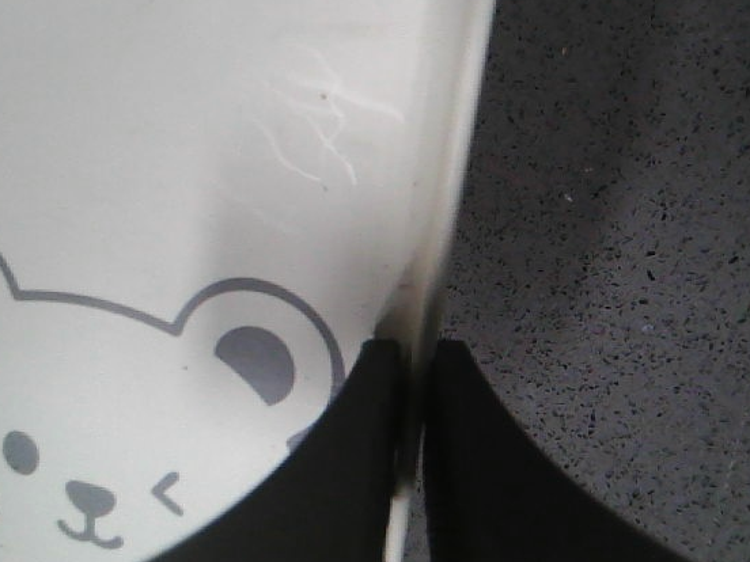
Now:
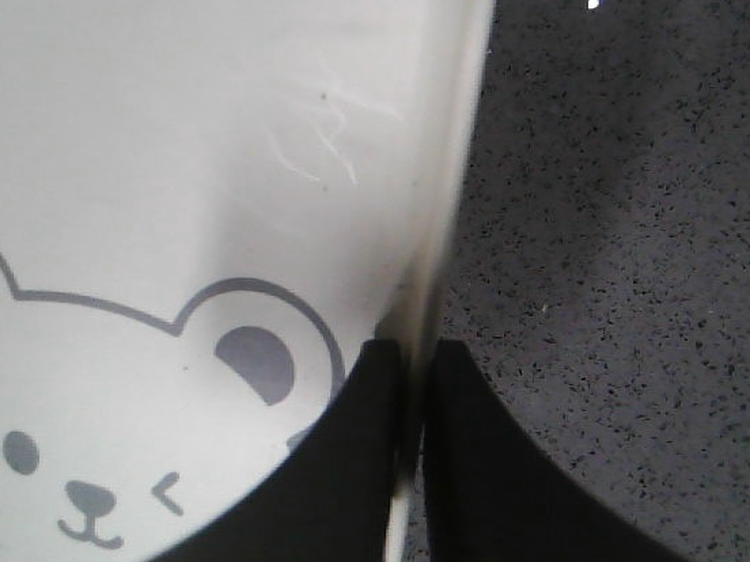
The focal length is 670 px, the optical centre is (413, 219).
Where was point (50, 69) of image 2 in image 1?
out of view
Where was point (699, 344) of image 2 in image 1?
[714, 75]
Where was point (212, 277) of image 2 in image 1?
moved
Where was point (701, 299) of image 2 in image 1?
[716, 34]
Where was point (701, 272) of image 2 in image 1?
[716, 9]
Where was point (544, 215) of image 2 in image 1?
out of view
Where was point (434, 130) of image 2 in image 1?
moved
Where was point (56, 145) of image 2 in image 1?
out of view
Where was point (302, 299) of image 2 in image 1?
moved
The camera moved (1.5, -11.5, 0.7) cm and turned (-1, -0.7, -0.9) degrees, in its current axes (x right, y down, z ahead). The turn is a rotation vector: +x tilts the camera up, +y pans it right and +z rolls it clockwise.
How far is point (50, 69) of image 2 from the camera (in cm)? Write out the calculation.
Match in image 1: out of view, so can't triangulate
Depth by eye ≈ 12.9 cm
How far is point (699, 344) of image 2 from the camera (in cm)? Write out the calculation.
Match in image 1: (714, 75)
Lens distortion: small
Corrected for the turn = (714, 75) rotated by (1, 0.7, 0.9) degrees = (727, 67)
Parallax in y = 67 - 344 = -277 px
Pixels from centre = 67 - 219 = -152 px
Depth = (focal length * move down - pixels from centre * move ahead) / parallax = (670 * (-11.5) - (-152) * 0.7) / (-277) = (-7705 - (-106.4)) / (-277) = -7598.6 / (-277) = 27.4 cm
